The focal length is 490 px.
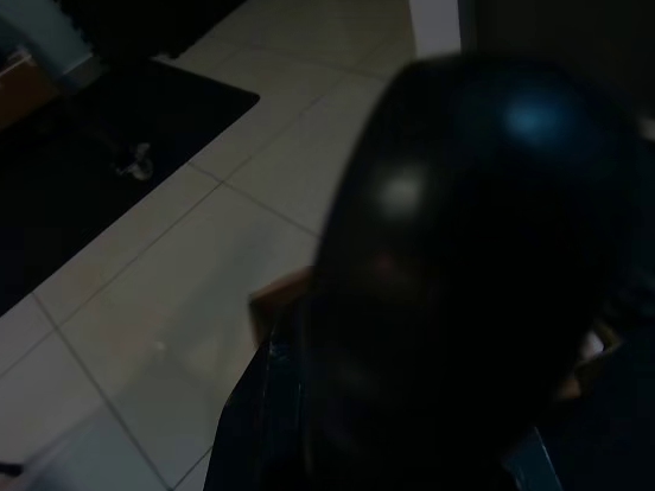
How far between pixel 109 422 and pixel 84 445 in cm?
5.1

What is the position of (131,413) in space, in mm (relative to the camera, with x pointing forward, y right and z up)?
(818, -338, -289)

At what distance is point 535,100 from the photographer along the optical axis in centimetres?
3.9

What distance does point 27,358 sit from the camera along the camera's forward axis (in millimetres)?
939

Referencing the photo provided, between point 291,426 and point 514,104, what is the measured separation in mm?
49

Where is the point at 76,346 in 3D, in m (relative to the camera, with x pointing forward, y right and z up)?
(0.929, -0.490, -0.198)

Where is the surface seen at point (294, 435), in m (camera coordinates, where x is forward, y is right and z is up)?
(0.065, -0.004, -0.026)

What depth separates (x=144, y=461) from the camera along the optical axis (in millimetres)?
764

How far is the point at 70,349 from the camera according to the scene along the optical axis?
93.0 centimetres

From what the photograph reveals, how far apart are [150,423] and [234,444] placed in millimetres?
833

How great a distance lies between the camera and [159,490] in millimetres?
732

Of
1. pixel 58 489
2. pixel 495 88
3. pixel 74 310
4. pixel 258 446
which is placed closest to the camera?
pixel 495 88

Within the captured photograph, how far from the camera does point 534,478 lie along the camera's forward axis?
62 millimetres

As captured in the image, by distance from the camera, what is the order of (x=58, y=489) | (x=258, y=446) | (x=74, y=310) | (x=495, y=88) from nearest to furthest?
(x=495, y=88)
(x=258, y=446)
(x=58, y=489)
(x=74, y=310)

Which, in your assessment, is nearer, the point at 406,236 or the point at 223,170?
the point at 406,236

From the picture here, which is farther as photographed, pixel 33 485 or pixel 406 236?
pixel 33 485

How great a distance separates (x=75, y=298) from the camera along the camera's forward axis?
1.017m

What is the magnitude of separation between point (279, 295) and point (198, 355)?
0.843ft

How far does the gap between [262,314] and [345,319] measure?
66.3 centimetres

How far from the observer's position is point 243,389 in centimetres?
7.5

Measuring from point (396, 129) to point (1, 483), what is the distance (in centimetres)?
101.5

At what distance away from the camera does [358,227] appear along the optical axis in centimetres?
4.7
